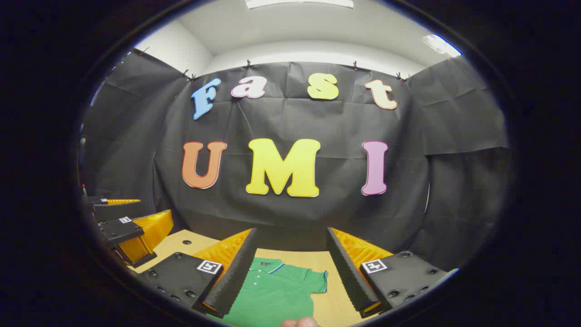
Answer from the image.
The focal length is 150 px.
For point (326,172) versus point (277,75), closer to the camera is point (326,172).
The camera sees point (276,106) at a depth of 75.4 centimeters.
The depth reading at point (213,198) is 68.0 centimeters.
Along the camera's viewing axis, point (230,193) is 68.1 centimeters out.
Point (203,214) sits 66.8 centimeters from the camera.
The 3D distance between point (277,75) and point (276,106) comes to 31.3 centimeters.
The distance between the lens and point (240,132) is 73.0 centimeters.
